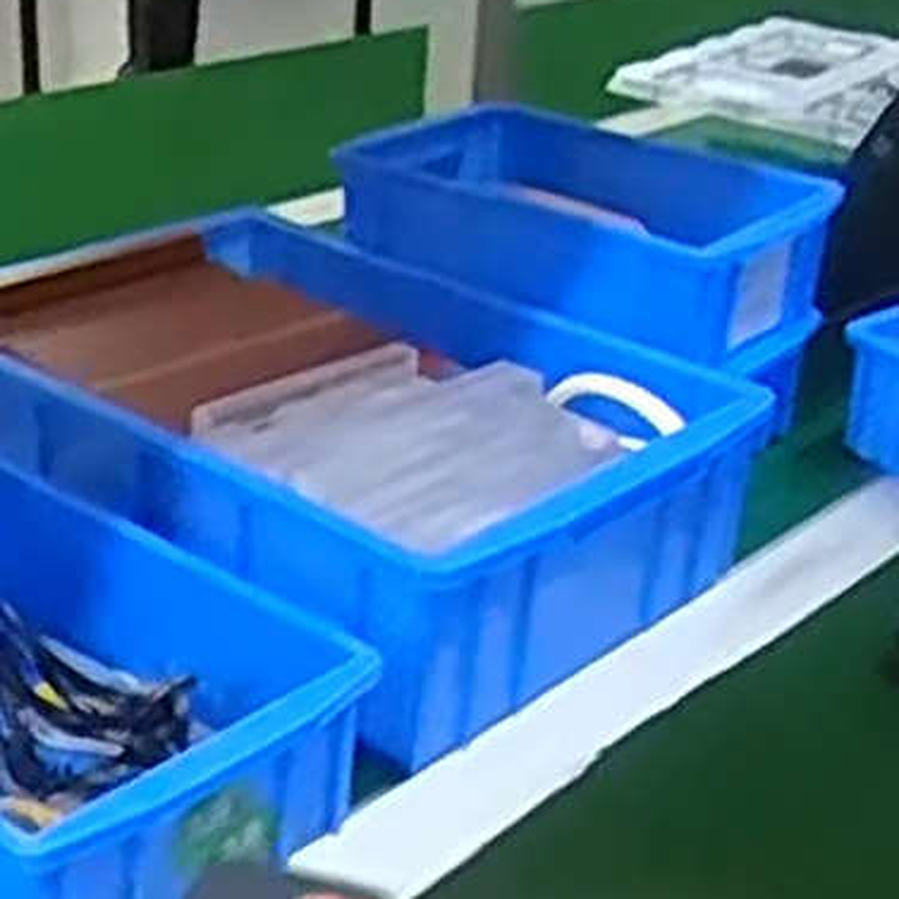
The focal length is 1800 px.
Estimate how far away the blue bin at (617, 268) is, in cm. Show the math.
Opposite edges: (344, 196), (818, 310)
True span: about 22.5 cm
Span in pixels = sqrt((818 - 344)^2 + (310 - 196)^2) = 488 px
Distance = focal length * true span / span in pixels = 1800 * 22.5 / 488 = 83.0 cm
